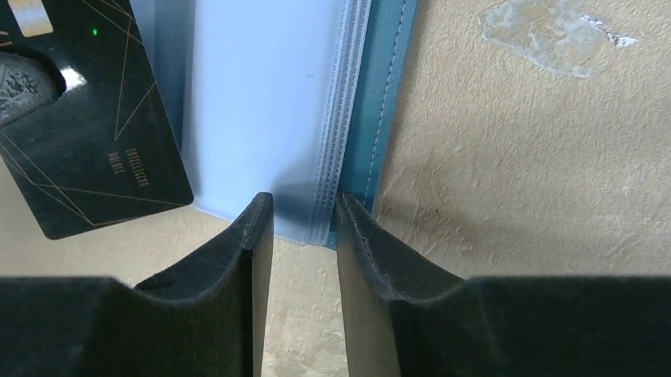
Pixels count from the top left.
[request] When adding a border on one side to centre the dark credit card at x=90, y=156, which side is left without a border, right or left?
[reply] right
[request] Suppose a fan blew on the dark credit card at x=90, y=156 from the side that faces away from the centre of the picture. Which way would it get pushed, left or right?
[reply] right
